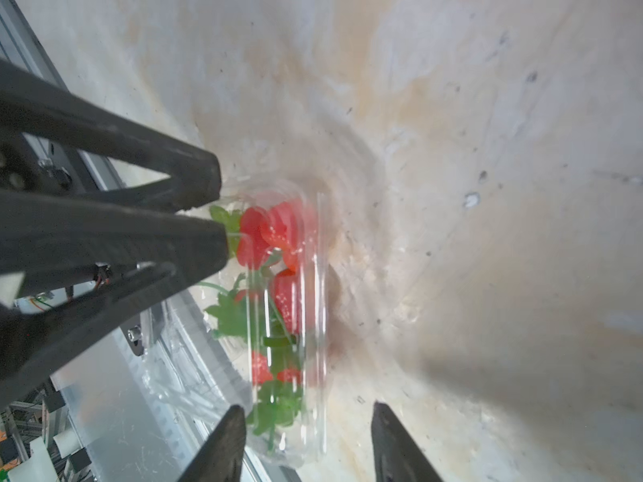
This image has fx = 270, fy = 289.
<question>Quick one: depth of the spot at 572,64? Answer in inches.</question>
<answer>2.7</answer>
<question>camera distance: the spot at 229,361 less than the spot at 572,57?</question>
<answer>no</answer>
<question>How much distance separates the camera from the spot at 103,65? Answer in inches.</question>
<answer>7.1</answer>
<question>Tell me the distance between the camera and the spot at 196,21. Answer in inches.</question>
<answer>5.1</answer>
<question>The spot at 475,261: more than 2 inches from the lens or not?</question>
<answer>yes</answer>
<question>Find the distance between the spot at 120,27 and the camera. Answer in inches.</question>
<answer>6.3</answer>
